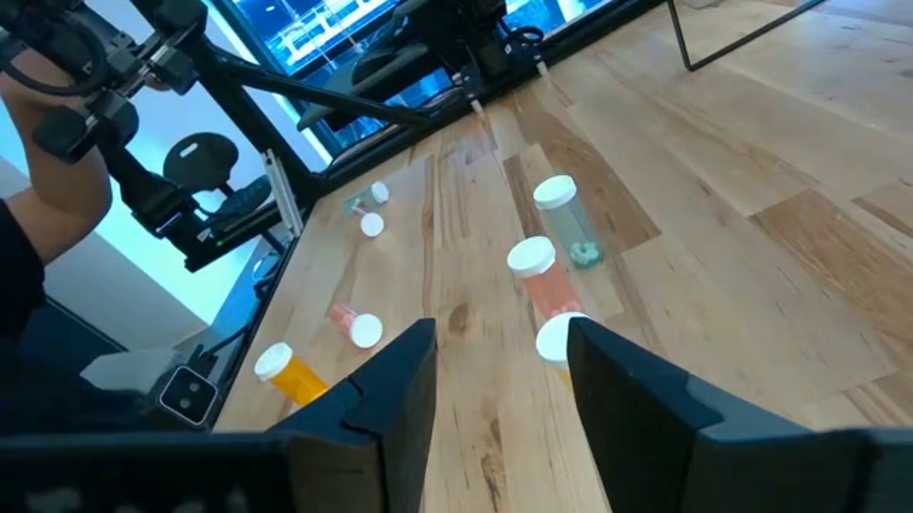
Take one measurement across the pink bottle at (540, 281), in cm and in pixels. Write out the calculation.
True size ≈ 2.2 cm
Edge pixels: (527, 288), (563, 271)
Size in pixels = √((563 - 527)² + (288 - 271)²) = 40 px
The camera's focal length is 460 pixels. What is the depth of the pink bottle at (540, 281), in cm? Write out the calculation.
Depth = focal length × true size / size in pixels = 460 × 2.2 / 40 = 25.3 cm
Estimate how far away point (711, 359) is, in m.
0.221
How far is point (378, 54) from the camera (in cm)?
102.6
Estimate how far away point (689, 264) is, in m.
0.270
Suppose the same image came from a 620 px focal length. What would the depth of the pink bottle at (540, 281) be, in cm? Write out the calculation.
Depth = focal length × true size / size in pixels = 620 × 2.2 / 40 = 34.1 cm
